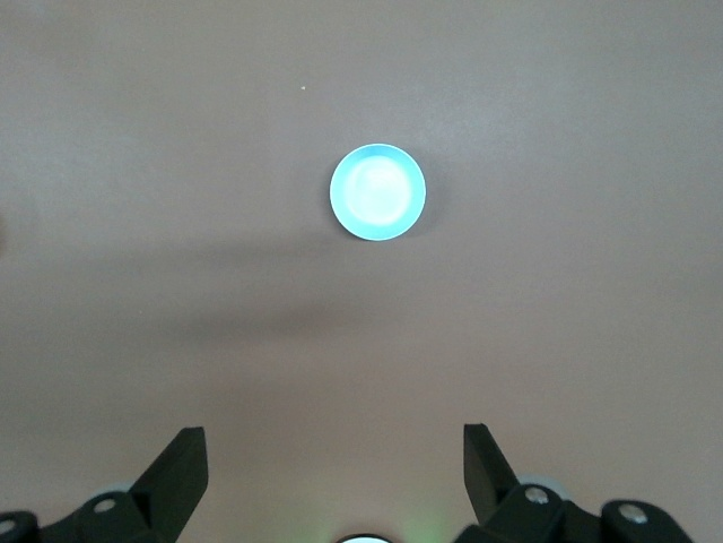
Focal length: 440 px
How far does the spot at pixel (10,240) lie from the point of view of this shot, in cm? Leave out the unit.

61.8

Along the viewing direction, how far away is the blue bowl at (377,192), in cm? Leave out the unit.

58.2

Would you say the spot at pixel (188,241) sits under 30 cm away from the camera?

No.

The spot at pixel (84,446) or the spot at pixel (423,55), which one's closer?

spot at pixel (423,55)

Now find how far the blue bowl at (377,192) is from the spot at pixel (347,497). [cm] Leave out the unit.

48.0

